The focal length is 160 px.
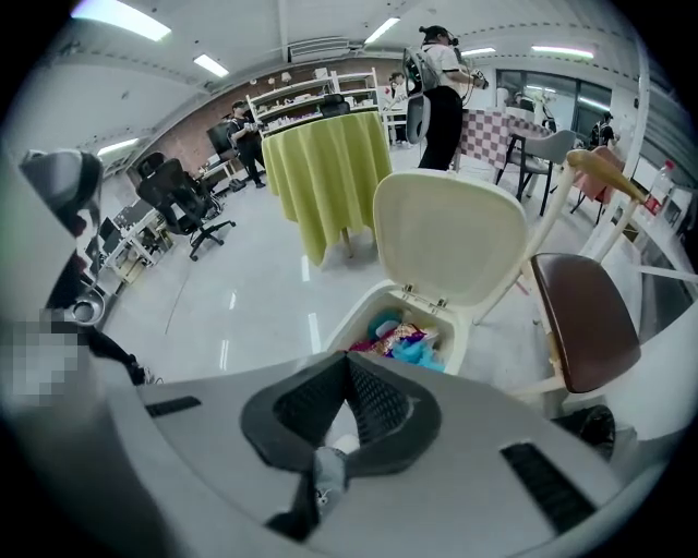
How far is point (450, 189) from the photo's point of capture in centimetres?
12.5

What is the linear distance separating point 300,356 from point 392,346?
19.89 inches

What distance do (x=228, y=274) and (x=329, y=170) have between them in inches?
44.80

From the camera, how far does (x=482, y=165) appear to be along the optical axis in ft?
5.966

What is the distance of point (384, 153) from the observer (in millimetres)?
663

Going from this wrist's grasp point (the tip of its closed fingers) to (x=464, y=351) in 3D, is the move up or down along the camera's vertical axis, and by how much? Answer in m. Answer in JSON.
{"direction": "down", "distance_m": 0.079}

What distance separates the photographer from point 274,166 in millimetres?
632

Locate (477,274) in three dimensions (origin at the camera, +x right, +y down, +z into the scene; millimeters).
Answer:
(164, 2, 180)

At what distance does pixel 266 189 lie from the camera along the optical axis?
2.548 metres

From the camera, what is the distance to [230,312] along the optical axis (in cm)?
89.1

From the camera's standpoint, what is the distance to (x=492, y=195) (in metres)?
0.104

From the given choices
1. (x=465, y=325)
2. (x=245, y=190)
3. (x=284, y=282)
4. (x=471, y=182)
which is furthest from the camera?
(x=245, y=190)

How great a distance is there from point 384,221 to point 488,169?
9.187ft

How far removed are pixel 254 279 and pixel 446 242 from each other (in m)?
1.163

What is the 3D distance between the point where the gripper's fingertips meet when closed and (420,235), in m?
0.165

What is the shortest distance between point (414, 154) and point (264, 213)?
269.5cm

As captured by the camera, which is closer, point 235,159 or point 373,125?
point 373,125

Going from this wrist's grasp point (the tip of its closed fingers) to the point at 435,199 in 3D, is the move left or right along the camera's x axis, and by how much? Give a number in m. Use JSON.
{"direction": "right", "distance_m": 0.092}

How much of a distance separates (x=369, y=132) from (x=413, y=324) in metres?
0.749

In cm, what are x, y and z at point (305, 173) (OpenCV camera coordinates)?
(-18.5, -41.9, 62.2)

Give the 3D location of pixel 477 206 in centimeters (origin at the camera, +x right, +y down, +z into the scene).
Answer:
(11.5, -6.0, 12.0)

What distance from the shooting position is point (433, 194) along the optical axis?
0.463 ft

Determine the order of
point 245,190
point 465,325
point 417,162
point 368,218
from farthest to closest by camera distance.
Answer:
point 245,190 > point 417,162 > point 368,218 > point 465,325

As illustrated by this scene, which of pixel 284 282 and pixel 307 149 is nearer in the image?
pixel 307 149

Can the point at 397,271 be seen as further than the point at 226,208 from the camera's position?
No

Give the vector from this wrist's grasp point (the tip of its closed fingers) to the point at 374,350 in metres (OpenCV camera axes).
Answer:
(0.063, 0.123, 0.240)

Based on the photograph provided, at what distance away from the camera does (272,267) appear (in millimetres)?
1088
